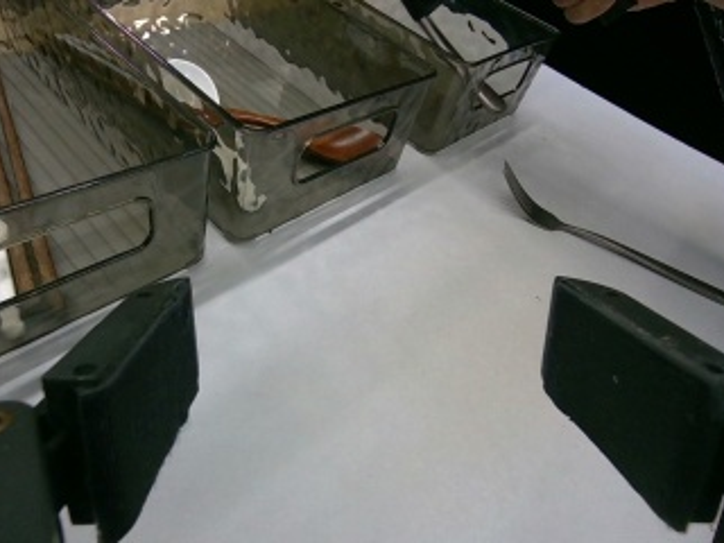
Q: So how far away from us is the spot at pixel x=220, y=177 in this picture? Round it.
A: Roughly 25 cm.
Q: How big is the depth gap between the spot at pixel x=437, y=485 and the spot at pixel x=109, y=492? Round it.
A: Roughly 15 cm.
Q: Say which is nearer to the lens: the spot at pixel x=53, y=220 or the spot at pixel x=645, y=159.
A: The spot at pixel x=53, y=220.
